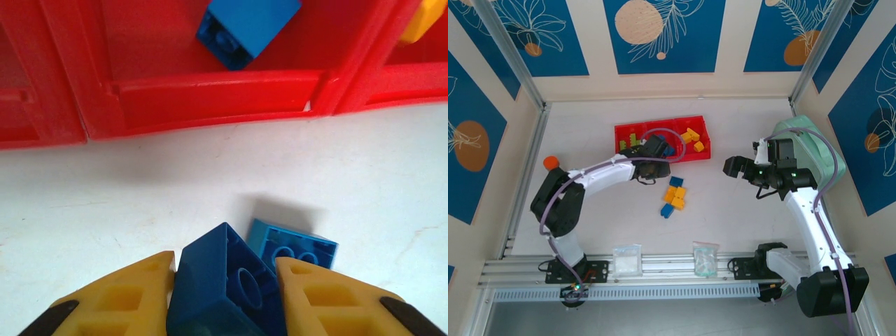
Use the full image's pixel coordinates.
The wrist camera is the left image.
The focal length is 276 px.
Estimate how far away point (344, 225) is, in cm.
18.9
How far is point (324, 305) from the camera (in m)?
0.066
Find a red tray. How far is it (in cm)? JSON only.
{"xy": [209, 98], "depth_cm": 11.7}
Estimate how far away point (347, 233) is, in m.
0.190
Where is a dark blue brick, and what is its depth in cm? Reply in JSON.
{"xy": [213, 290], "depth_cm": 6.5}
